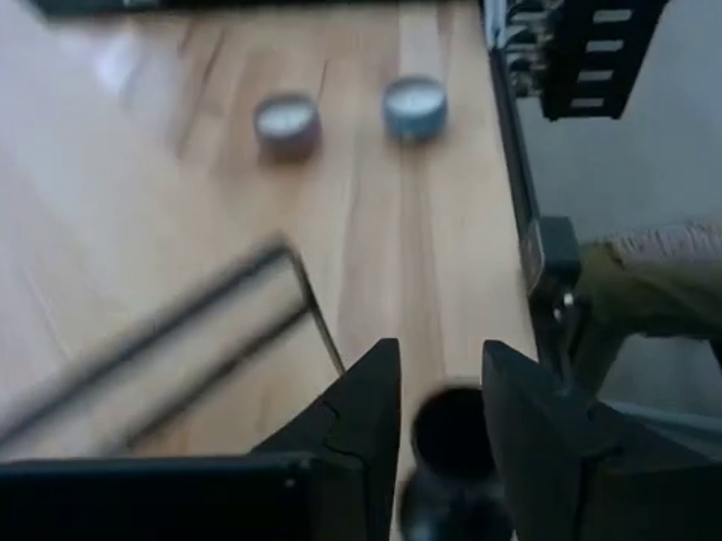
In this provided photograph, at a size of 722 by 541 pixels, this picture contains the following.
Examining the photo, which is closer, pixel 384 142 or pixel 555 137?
pixel 384 142

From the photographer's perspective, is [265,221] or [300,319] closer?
[300,319]

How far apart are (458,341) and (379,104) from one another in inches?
10.75

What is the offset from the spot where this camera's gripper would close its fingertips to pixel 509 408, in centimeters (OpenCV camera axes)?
(0.7, 0.4, -2.5)

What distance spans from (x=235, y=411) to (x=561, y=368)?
0.217 metres

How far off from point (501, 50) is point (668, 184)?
1.226 m

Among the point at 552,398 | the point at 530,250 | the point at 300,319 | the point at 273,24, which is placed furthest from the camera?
the point at 273,24

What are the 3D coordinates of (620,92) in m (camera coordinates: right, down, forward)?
(0.364, -0.250, 0.654)

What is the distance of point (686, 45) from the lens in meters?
1.822

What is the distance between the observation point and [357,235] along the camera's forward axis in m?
0.398

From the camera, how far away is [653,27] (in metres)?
0.582

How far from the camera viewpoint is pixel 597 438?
0.062 metres

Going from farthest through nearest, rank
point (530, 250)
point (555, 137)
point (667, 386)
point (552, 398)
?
point (555, 137)
point (667, 386)
point (530, 250)
point (552, 398)

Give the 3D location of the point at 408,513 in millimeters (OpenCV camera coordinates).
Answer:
(27, 138, 273)

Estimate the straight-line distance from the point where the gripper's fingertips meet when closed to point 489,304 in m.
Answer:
0.251

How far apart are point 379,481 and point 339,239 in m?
0.331

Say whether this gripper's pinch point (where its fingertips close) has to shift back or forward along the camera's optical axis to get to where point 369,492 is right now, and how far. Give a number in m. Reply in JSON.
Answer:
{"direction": "back", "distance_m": 0.045}

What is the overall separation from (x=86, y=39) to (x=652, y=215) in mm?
1433

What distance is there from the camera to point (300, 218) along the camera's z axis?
0.416m

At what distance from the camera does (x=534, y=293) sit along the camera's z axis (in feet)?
1.064

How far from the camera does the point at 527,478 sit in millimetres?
76

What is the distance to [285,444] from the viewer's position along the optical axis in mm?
63

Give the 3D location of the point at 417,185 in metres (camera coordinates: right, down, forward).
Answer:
(0.050, -0.074, 0.423)

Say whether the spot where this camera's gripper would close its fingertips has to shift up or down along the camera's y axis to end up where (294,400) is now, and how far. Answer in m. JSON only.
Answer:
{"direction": "down", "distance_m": 0.066}

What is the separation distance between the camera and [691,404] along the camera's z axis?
100.6 cm

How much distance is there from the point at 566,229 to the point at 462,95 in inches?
9.12

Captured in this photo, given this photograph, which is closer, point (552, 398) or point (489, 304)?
point (552, 398)
